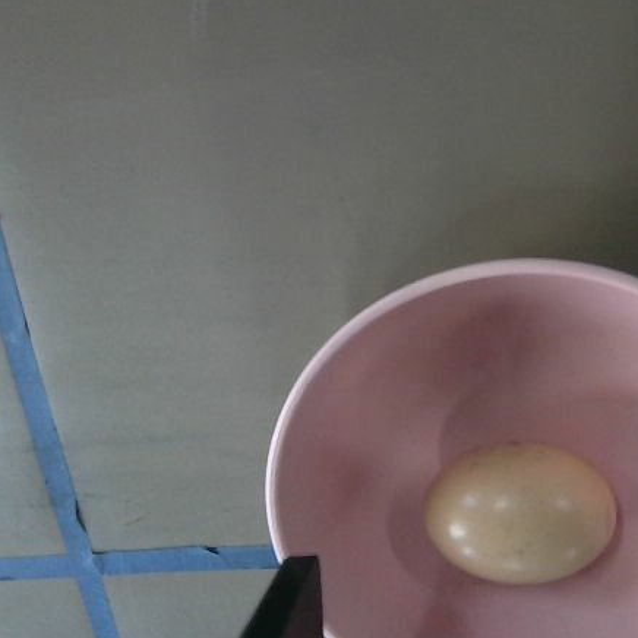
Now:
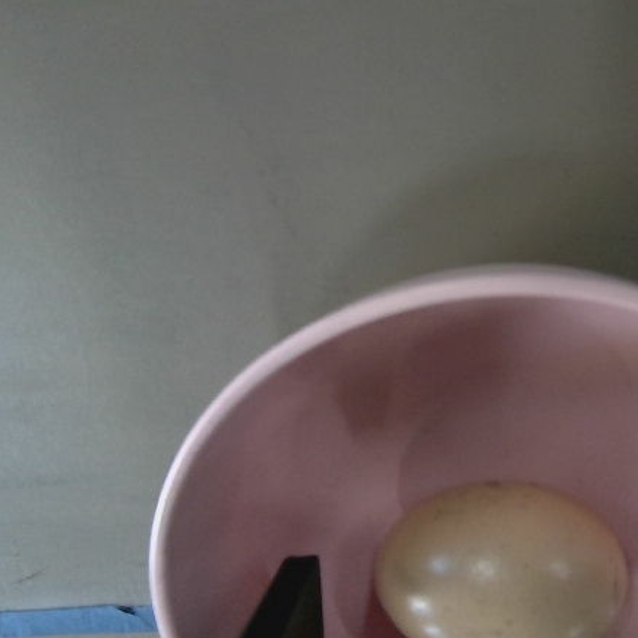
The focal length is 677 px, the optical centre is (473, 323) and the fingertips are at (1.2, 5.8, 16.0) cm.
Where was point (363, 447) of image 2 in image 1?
[416, 410]
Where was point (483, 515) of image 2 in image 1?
[508, 466]
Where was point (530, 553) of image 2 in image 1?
[544, 493]
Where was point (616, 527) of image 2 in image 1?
[608, 476]
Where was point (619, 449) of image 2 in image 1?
[610, 415]
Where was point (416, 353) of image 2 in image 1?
[458, 326]
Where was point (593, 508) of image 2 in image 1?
[591, 465]
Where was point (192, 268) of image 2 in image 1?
[285, 270]
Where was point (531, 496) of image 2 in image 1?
[544, 452]
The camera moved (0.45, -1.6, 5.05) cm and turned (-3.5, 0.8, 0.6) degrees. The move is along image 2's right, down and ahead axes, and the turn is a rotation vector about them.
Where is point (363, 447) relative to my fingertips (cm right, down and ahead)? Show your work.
Match in image 1: (416, 410)
Lens distortion: small
Corrected for the turn = (416, 410) rotated by (3.5, -0.8, -0.6) degrees = (408, 369)
Disparity in y = 369 - 447 = -78 px
Pixels from centre = 369 - 323 = 46 px
Depth = (focal length * move down - pixels from centre * move ahead) / disparity = (677 * (-1.6) - 46 * 5.05) / (-78) = (-1083.2 - 232.3) / (-78) = -1315.5 / (-78) = 16.9 cm
Right of the camera = (x - centre x) * depth / focal length = (363 - 473) * 16.9 / 677 = -2.7 cm
Down from the camera = (y - centre y) * depth / focal length = (447 - 323) * 16.9 / 677 = 3.1 cm
Offset = (right, down, depth) - fingertips = (-2.7, 3.1, 16.9) - (1.2, 5.8, 16.0) = (-3.9, -2.7, 0.9) cm
Would closing now pinch that exact spot? no
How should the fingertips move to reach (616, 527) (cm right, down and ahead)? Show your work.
Match in image 1: (608, 476)
Lens distortion: small
Corrected for the turn = (608, 476) rotated by (3.5, -0.8, -0.6) degrees = (598, 431)
Disparity in y = 431 - 527 = -96 px
Pixels from centre = 431 - 323 = 108 px
Depth = (focal length * move down - pixels from centre * move ahead) / disparity = (677 * (-1.6) - 108 * 5.05) / (-96) = (-1083.2 - 545.4) / (-96) = -1628.6 / (-96) = 17.0 cm
Right of the camera = (x - centre x) * depth / focal length = (616 - 473) * 17.0 / 677 = 3.6 cm
Down from the camera = (y - centre y) * depth / focal length = (527 - 323) * 17.0 / 677 = 5.1 cm
Offset = (right, down, depth) - fingertips = (3.6, 5.1, 17.0) - (1.2, 5.8, 16.0) = (2.4, -0.7, 1.0) cm
Would closing now pinch that exact spot? maybe
